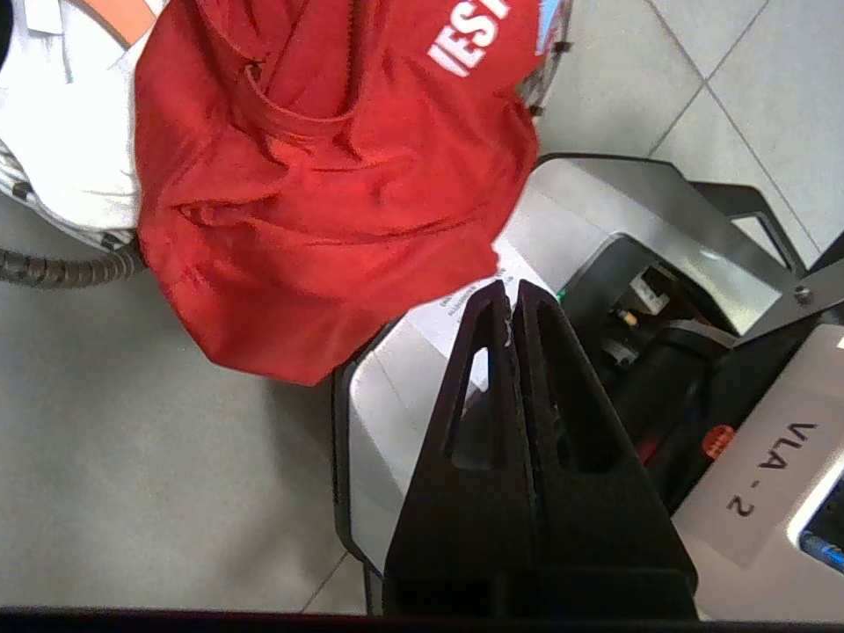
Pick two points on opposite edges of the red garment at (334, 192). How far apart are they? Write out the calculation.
Physical size ≈ 19.7 cm
Endpoints: (142, 192), (520, 192)
Apparent size = 520 − 142 = 378 px
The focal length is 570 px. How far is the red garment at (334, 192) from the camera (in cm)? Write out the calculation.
Distance = focal length × physical size / apparent size = 570 × 19.7 / 378 = 29.7 cm
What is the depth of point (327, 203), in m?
0.274
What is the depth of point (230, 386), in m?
0.605
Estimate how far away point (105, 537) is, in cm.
57.9
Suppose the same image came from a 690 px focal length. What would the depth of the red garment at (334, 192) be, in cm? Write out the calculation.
Distance = focal length × physical size / apparent size = 690 × 19.7 / 378 = 36.0 cm
